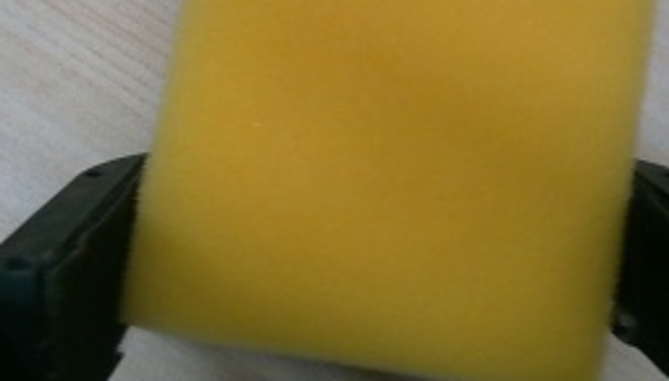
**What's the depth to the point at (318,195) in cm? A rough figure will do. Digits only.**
8

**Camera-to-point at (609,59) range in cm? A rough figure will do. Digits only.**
8

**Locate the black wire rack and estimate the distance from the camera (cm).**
not visible

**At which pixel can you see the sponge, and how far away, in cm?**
(400,98), 8cm

